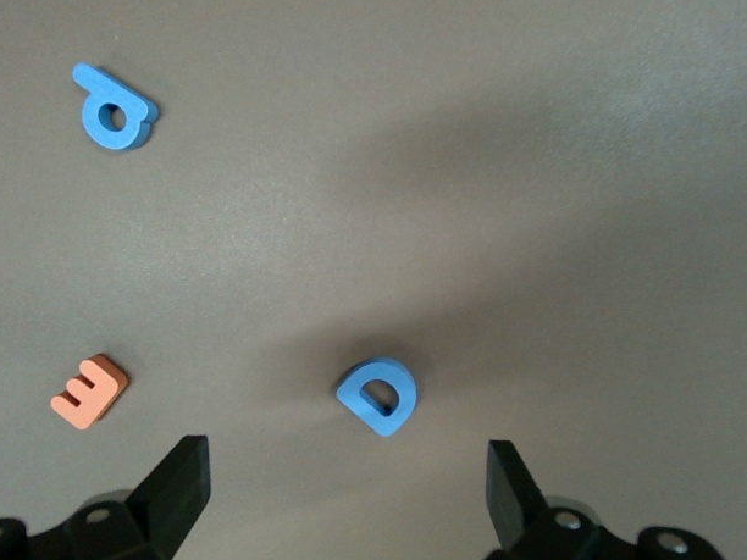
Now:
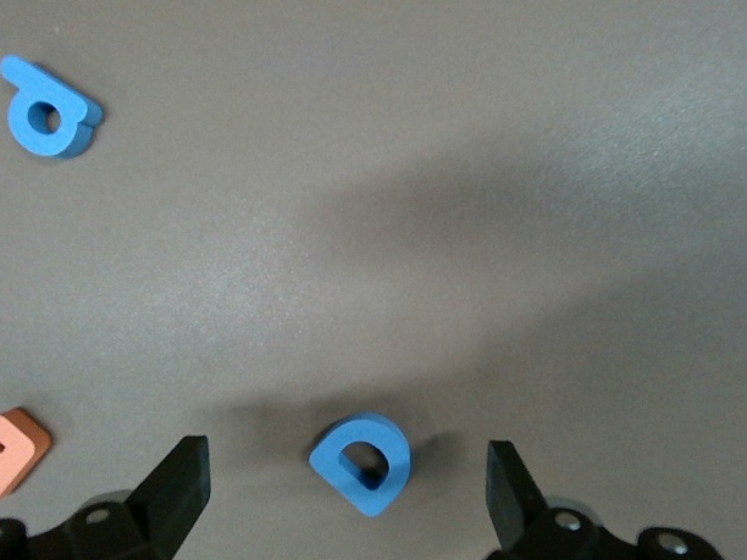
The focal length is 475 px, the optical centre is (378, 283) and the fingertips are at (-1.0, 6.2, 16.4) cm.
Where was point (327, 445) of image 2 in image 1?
[350, 383]
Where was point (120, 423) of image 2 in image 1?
[182, 366]
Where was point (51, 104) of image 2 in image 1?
[117, 105]
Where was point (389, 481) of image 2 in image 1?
[400, 409]
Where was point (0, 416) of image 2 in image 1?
[89, 360]
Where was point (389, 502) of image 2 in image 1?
[400, 424]
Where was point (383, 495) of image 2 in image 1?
[395, 420]
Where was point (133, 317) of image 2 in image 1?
[190, 281]
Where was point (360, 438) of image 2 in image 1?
[376, 377]
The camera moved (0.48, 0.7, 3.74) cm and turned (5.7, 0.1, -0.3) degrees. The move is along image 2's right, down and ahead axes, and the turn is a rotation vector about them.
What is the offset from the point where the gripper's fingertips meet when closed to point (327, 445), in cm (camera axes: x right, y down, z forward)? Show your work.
Same point in image 1: (350, 383)
Lens distortion: small
Without the rotation = (350, 383) rotated by (-5.7, -0.1, 0.3) degrees = (348, 433)
Disparity in x = 348 - 327 = 21 px
Pixels from centre = 348 - 378 = -30 px
Depth = (focal length * move right - pixels from centre * move ahead) / disparity = (475 * 0.48 - (-30) * 3.74) / 21 = (228 - (-112.2)) / 21 = 340.2 / 21 = 16.2 cm
Right of the camera = (x - centre x) * depth / focal length = (327 - 378) * 16.2 / 475 = -1.7 cm
Down from the camera = (y - centre y) * depth / focal length = (445 - 283) * 16.2 / 475 = 5.5 cm
Offset = (right, down, depth) - fingertips = (-1.7, 5.5, 16.2) - (-1.0, 6.2, 16.4) = (-0.7, -0.7, -0.2) cm
Would closing now pinch that exact spot? yes
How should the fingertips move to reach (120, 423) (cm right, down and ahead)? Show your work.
Same point in image 1: (182, 366)
Lens distortion: small
Without the rotation = (182, 366) rotated by (-5.7, -0.1, 0.3) degrees = (176, 415)
Disparity in x = 176 - 120 = 56 px
Pixels from centre = 176 - 378 = -202 px
Depth = (focal length * move right - pixels from centre * move ahead) / disparity = (475 * 0.48 - (-202) * 3.74) / 56 = (228 - (-755.48)) / 56 = 983.48 / 56 = 17.6 cm
Right of the camera ~ -9.7 cm
Down from the camera ~ 5.3 cm
Offset = (right, down, depth) - fingertips = (-9.7, 5.3, 17.6) - (-1.0, 6.2, 16.4) = (-8.7, -0.9, 1.2) cm
Would closing now pinch that exact spot? no
